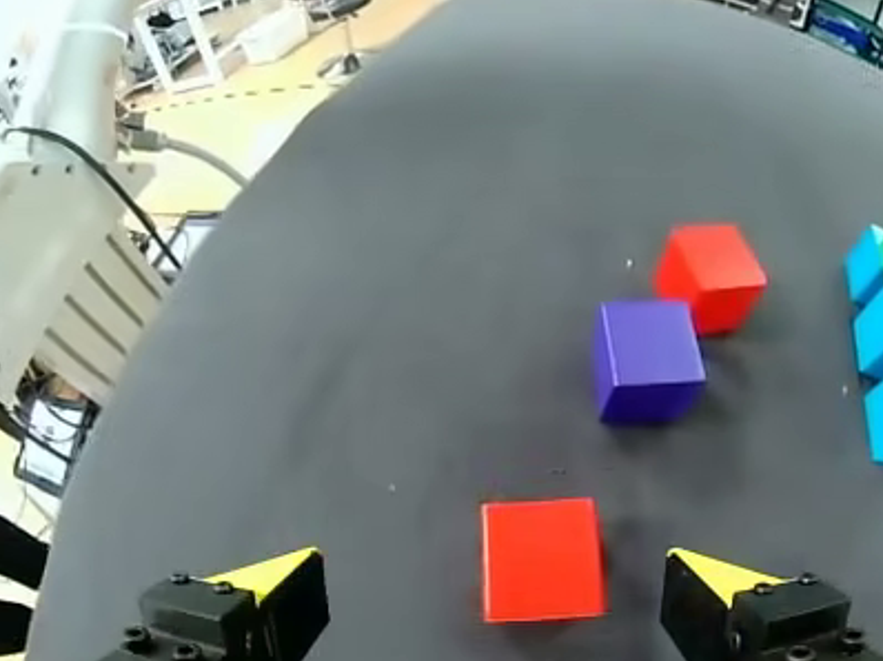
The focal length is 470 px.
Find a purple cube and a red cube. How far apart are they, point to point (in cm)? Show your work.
Purple cube: pixel (646, 347), depth ~ 13.6 cm
Red cube: pixel (711, 269), depth ~ 15.0 cm
Difference in the image plane ~ 4.2 cm
Depth difference = 15.0 - 13.6 = 1.4 cm
Total distance = sqrt(difference in the image plane**2 + depth difference**2) = sqrt(4.2**2 + 1.4**2) = 4.4 cm
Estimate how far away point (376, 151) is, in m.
0.229
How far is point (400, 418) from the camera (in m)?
0.159
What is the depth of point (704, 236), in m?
0.157
